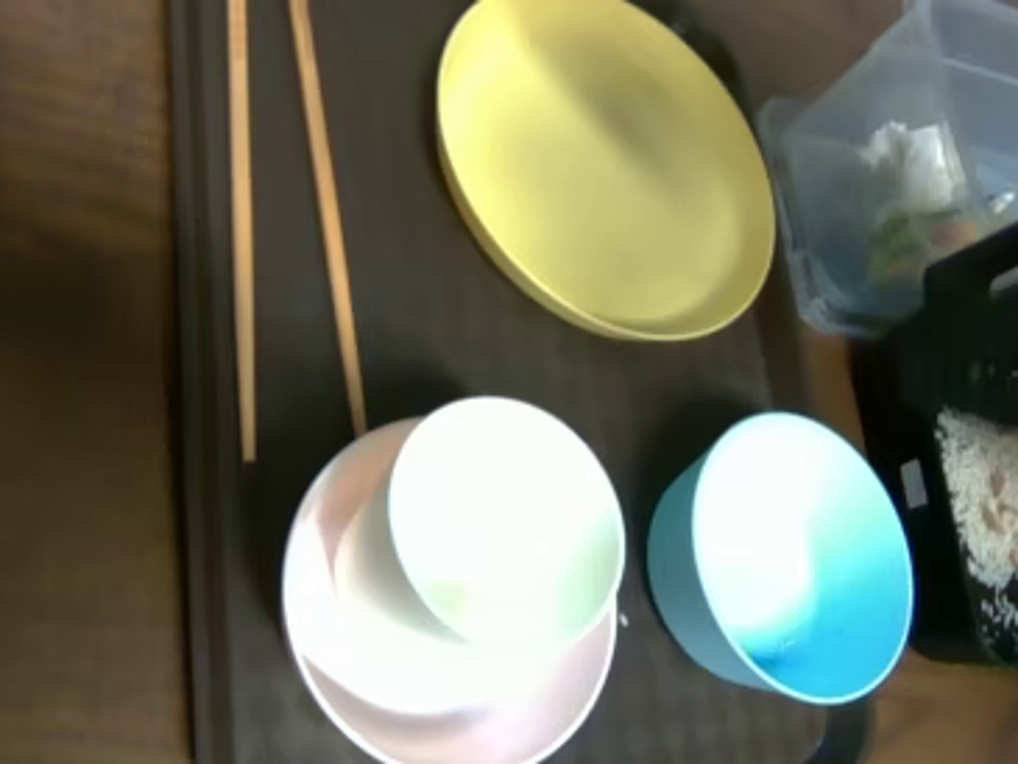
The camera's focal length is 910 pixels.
**Set the gripper width for the light blue bowl at [779, 556]: how wide is it in cm? Round it.**
about 12 cm

**The light blue bowl at [779, 556] — depth in cm? Round it.**
about 41 cm

**Guess how far the wooden chopstick at [344, 335] is from the lens. (in cm) Round it.**
about 35 cm

